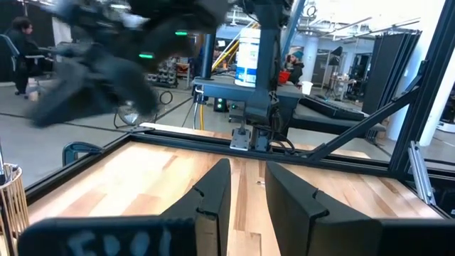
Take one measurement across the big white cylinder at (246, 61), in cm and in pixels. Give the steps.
Physical size ≈ 21.0 cm
Edges: (244, 85), (250, 28)
Size in pixels = √((250 - 244)² + (85 - 28)²) = 57 px
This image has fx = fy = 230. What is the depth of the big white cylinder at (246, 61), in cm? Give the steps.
Distance = focal length · physical size / size in pixels = 230 · 21.0 / 57 = 84.7 cm
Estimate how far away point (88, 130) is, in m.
2.803
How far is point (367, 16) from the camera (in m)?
3.954
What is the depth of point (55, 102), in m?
0.229
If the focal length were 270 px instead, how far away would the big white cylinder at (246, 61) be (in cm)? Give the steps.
Distance = focal length · physical size / size in pixels = 270 · 21.0 / 57 = 99.5 cm
